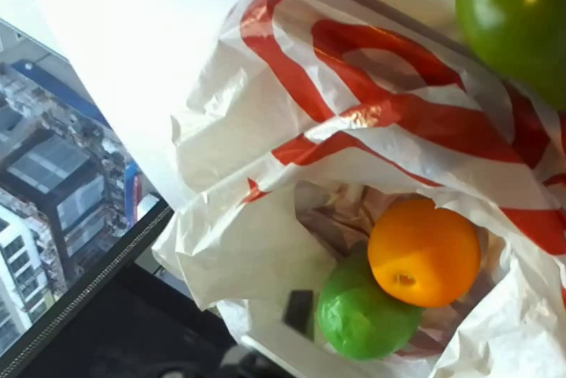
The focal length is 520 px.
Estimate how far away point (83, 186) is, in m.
3.82
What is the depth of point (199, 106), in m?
0.33
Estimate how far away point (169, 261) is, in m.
0.38
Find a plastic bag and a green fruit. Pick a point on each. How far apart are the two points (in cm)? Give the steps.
Plastic bag: at (440, 121), depth ~ 24.5 cm
Green fruit: at (361, 316), depth ~ 36.4 cm
Offset across the image ~ 11.6 cm
Depth offset = 36.4 - 24.5 = 11.9 cm
Total distance = sqrt(offset across the image**2 + depth offset**2) = sqrt(11.6**2 + 11.9**2) = 16.6 cm
